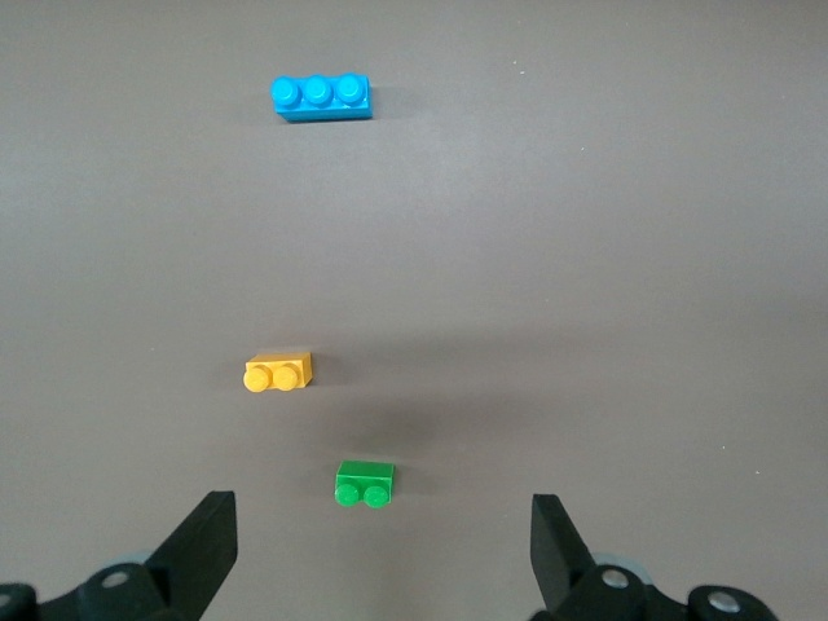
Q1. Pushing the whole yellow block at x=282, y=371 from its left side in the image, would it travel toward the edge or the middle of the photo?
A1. The middle.

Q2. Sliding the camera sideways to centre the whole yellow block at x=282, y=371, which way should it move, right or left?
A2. Left.

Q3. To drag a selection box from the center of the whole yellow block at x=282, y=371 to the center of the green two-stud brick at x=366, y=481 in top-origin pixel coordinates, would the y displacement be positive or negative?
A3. Positive.

